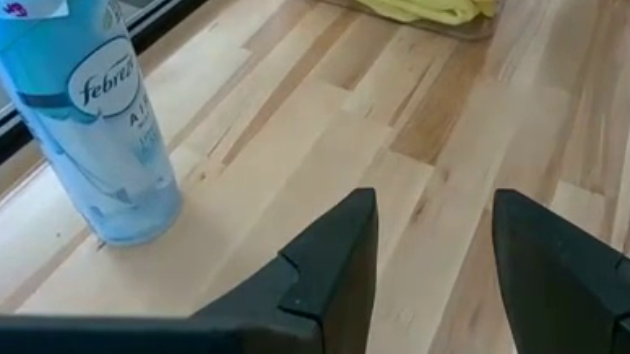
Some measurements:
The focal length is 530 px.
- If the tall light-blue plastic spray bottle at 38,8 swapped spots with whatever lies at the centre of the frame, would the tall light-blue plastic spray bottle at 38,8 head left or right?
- right
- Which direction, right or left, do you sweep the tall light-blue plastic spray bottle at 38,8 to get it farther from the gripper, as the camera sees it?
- left
